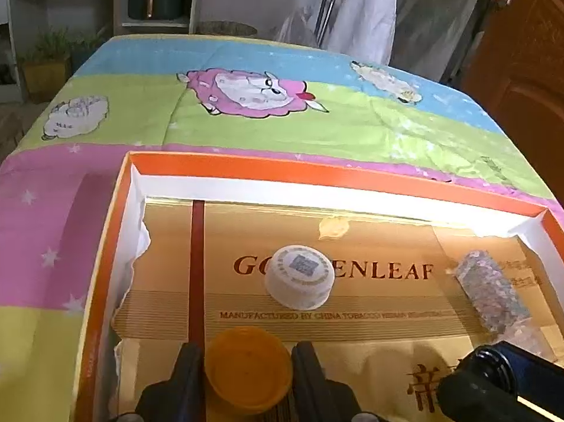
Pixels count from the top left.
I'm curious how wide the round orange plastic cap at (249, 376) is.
roughly 0.028 m
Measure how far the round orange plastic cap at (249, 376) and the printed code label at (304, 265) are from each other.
roughly 0.062 m
